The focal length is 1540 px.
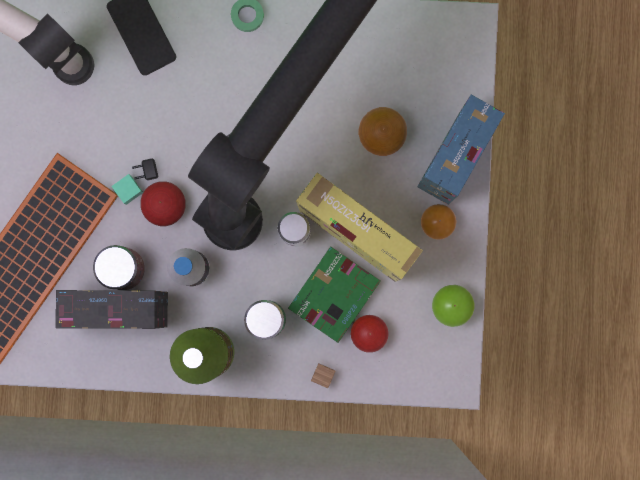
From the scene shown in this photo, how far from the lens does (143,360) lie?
2669mm

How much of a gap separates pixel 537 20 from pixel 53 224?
4.240 feet

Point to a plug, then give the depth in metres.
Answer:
(147, 169), 2.666 metres

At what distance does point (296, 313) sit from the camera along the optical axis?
2.64m

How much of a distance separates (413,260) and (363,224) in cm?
9.6

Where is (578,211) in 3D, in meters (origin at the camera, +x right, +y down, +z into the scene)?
(0.571, -0.063, 3.395)

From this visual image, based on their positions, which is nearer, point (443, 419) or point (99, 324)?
point (99, 324)

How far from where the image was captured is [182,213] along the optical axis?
2.64m

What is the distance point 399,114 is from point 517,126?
0.83 m

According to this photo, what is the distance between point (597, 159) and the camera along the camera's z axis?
3400 millimetres

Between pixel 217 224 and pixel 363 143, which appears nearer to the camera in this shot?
pixel 217 224

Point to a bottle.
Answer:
[188, 267]

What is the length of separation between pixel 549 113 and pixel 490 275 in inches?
15.06

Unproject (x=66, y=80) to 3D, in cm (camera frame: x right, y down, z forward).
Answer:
(-43.8, -27.6, 265.7)

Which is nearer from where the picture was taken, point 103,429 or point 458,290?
point 458,290

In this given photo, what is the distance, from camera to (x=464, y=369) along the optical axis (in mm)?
2663

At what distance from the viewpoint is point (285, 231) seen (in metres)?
2.54

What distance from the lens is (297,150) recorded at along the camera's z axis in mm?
2683

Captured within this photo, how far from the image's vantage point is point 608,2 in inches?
134.45
